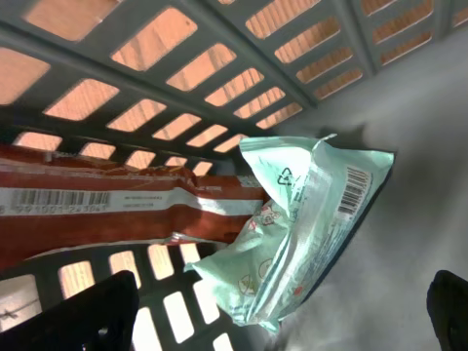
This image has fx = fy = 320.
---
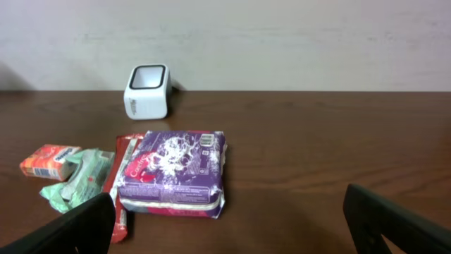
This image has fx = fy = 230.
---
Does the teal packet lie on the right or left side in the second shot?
left

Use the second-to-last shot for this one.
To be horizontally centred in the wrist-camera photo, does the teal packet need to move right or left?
left

